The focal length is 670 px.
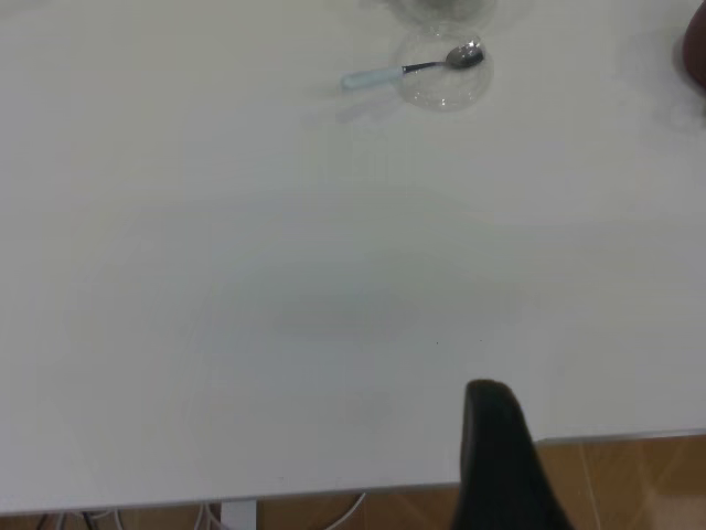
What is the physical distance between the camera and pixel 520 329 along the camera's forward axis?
49.0 centimetres

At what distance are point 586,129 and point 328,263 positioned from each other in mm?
245

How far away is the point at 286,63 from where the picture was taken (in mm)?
599

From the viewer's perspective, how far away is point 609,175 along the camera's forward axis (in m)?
0.546

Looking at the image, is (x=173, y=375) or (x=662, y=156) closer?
(x=173, y=375)

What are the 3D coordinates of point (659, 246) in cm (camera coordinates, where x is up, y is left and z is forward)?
(2.0, -22.7, 51.8)

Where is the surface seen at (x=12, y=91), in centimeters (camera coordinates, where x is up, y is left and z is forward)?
(15.7, 29.9, 58.7)

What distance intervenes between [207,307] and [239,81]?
0.213 m

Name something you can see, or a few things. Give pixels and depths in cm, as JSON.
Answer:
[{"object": "spoon", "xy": [414, 67], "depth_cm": 59.3}]

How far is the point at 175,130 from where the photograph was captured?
56.8 centimetres

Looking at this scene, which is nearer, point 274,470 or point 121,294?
point 274,470

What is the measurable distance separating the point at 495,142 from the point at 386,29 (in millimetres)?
153

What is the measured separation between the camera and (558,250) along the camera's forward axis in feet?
1.697

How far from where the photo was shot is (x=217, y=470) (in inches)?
17.72

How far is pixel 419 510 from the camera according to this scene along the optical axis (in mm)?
1183

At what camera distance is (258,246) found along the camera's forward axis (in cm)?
52.1

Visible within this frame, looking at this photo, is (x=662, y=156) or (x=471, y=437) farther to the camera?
(x=662, y=156)

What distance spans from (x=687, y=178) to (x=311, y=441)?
0.360 meters
